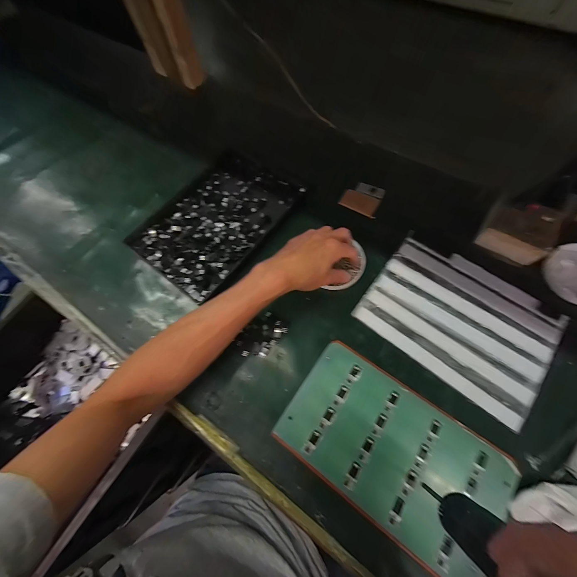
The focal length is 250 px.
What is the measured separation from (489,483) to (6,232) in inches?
33.93

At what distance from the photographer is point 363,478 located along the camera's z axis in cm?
29.5

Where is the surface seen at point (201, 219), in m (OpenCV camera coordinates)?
(-0.163, -0.130, 0.477)

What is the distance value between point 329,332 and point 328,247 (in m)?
0.131

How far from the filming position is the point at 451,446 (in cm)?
30.1

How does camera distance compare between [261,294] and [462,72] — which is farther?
[462,72]

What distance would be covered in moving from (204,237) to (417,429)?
1.400 feet

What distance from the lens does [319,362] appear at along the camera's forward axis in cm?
34.7

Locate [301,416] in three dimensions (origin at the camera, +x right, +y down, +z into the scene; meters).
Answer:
(0.016, 0.163, 0.323)

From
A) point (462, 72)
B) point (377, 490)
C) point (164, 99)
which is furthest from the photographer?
point (462, 72)

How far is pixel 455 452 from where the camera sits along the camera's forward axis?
29.8 cm

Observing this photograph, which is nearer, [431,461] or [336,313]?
[431,461]

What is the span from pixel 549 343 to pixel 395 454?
275mm

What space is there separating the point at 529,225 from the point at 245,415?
51.4cm

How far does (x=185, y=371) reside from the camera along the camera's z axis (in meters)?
0.314

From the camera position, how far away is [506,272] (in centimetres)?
42.5

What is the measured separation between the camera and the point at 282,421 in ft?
1.055

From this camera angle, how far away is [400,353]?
1.201ft

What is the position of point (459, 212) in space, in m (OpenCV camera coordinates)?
(0.420, -0.186, 0.625)

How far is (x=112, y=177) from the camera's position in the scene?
0.534 metres

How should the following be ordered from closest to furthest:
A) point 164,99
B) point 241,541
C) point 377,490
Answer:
point 377,490 < point 241,541 < point 164,99

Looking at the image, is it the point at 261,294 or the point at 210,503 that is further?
the point at 210,503

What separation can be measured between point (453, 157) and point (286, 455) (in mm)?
2177
